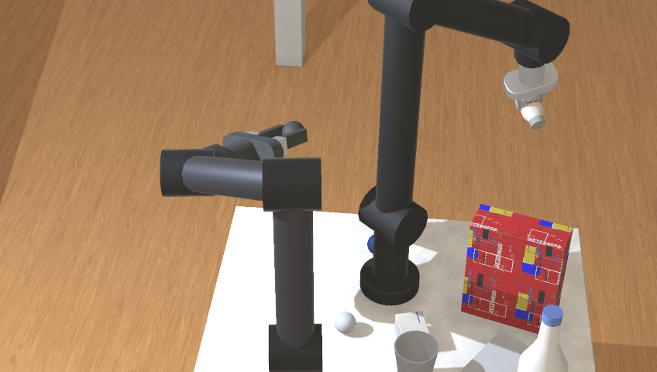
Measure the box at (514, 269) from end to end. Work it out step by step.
Real size ≈ 17.4 cm
Edges: (466, 257), (562, 282)
Size in the image = √((562 − 466)² + (282 − 257)²) = 99 px
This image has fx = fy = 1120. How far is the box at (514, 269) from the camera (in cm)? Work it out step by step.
Depth = focal length × real size ÷ size in the image = 1120 × 17.4 ÷ 99 = 196.8 cm
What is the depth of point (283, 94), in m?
3.877
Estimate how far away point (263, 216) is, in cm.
230.3
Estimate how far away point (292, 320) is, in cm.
175.1
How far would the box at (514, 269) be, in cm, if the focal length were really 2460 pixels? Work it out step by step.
Depth = focal length × real size ÷ size in the image = 2460 × 17.4 ÷ 99 = 432.4 cm
